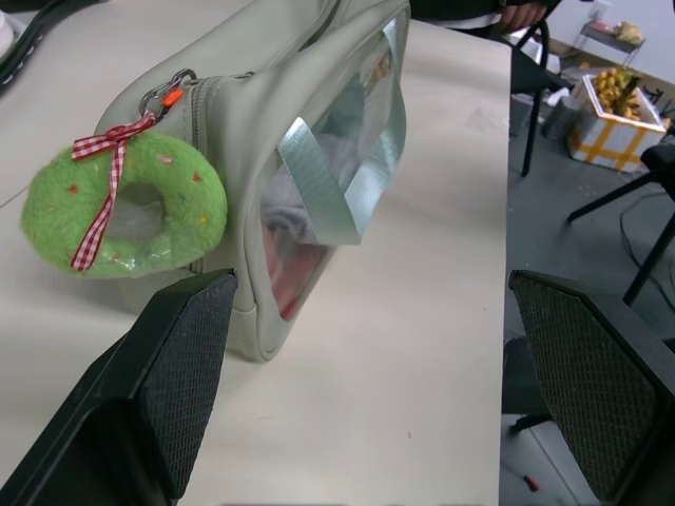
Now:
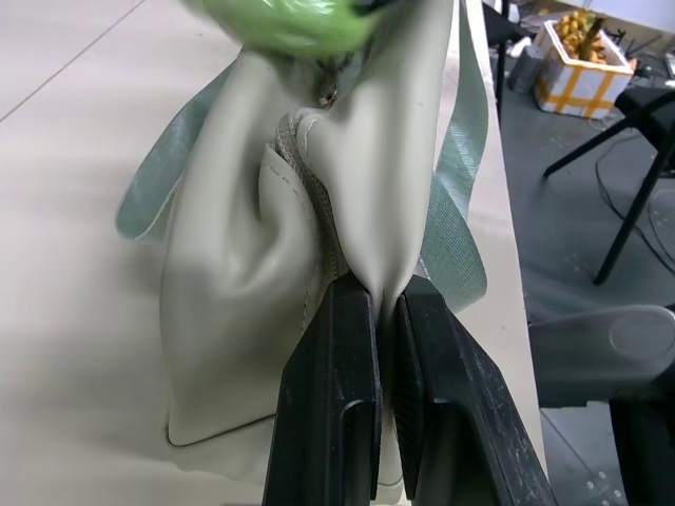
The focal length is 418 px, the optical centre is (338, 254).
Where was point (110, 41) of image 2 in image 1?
hidden
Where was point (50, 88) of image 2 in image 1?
hidden
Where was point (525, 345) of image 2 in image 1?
[504, 324]
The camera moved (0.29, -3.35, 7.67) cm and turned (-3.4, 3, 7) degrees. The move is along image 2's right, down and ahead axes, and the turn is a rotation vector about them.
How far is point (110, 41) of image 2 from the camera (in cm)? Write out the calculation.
In image 1: hidden, so can't triangulate
Depth ≈ 38.6 cm
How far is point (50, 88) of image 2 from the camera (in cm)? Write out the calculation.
In image 1: hidden, so can't triangulate
Depth ≈ 32.8 cm
